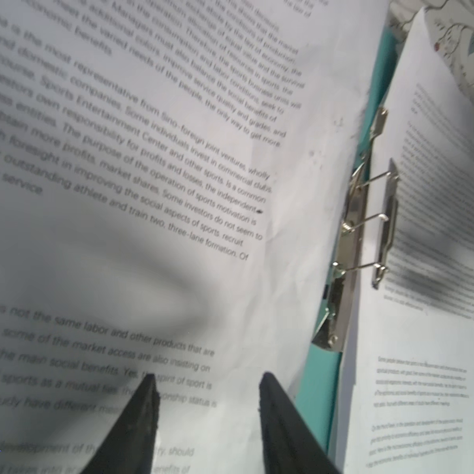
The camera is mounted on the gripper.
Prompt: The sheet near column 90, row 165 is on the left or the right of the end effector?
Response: Left, that's it.

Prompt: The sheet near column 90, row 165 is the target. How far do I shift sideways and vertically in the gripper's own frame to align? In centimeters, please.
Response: It's 4.2 centimeters left and 6.6 centimeters up in the gripper's frame.

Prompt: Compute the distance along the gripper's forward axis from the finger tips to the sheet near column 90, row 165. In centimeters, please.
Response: Something like 3.8 centimeters.

